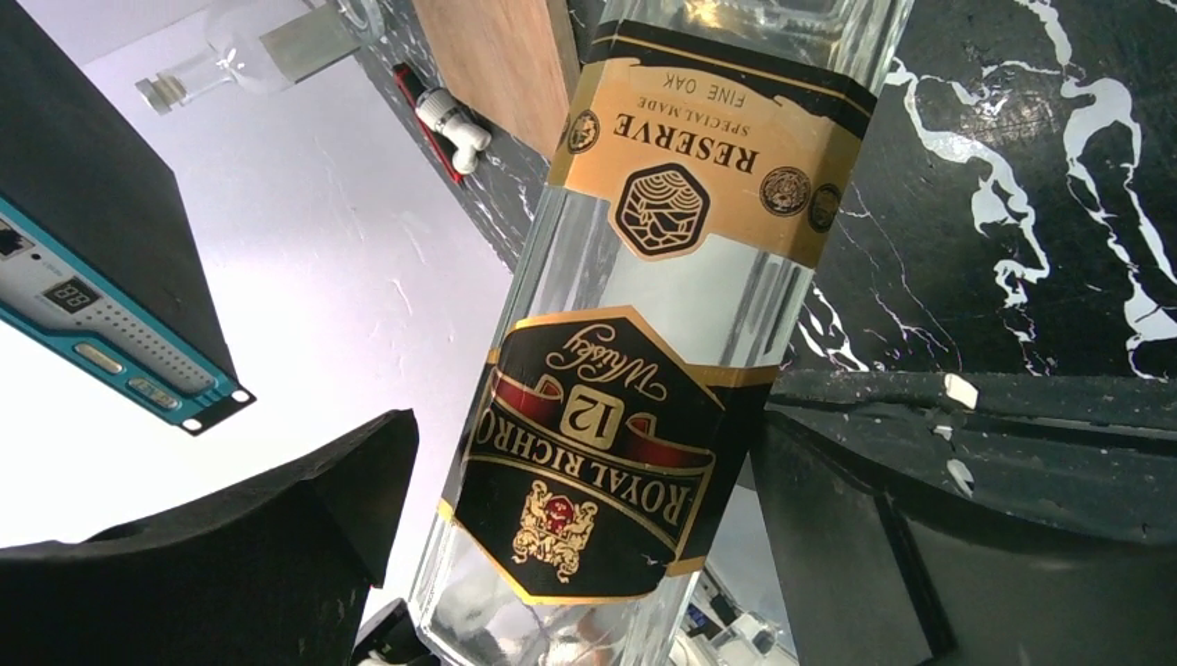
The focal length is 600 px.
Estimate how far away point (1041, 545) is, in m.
0.057
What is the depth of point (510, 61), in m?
0.432
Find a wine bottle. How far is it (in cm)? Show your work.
Location: (653, 346)
Edges: (516, 272), (777, 366)
Size in pixels = sqrt((777 - 516)^2 + (366 - 272)^2) = 277 px
True size: about 5.5 cm
Depth = focal length * true size / size in pixels = 600 * 5.5 / 277 = 11.9 cm
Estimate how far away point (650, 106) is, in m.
0.111
